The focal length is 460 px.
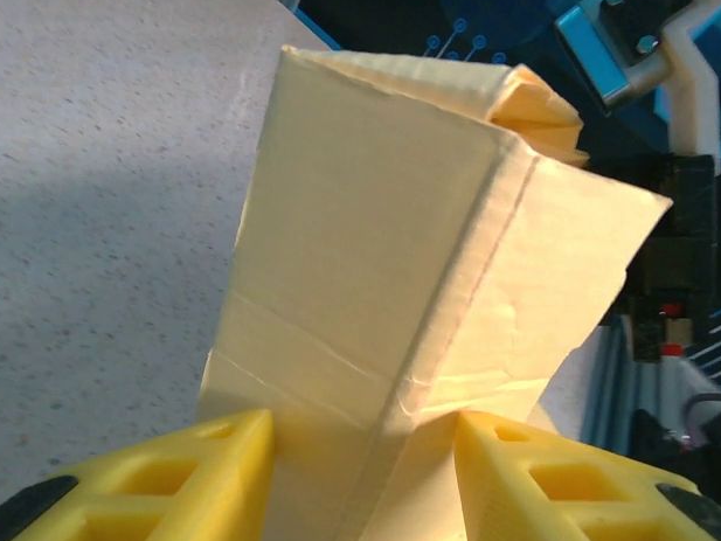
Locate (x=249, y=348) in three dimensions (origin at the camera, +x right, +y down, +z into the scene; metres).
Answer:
(-0.022, 0.016, 0.090)

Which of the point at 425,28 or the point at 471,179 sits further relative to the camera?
the point at 425,28

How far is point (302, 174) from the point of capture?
0.079 m

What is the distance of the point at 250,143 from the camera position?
1.407 feet

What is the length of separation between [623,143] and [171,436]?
2.157 feet

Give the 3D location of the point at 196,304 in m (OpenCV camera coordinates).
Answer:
(-0.105, 0.022, 0.292)

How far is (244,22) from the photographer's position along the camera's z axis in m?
0.585

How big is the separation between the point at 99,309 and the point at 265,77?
1.190ft

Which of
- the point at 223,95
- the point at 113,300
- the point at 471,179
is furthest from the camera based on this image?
the point at 223,95

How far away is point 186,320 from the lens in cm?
28.1

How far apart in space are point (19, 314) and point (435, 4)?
0.635 meters

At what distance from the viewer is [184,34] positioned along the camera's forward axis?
489 mm

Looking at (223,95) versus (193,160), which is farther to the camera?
(223,95)

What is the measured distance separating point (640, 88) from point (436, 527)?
0.516ft

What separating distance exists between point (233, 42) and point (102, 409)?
1.513 ft

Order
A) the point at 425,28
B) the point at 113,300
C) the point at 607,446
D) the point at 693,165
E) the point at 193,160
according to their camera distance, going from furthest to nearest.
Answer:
the point at 425,28 > the point at 607,446 > the point at 193,160 > the point at 113,300 > the point at 693,165

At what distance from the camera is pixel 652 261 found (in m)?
0.142

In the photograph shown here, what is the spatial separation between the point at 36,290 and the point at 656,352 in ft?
0.957

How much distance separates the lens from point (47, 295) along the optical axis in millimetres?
247

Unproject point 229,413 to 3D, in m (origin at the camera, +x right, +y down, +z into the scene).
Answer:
(-0.027, 0.030, 0.095)

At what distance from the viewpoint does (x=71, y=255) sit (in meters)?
0.268

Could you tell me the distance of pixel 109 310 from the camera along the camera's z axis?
0.259 meters

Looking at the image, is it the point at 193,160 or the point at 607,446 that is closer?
the point at 193,160
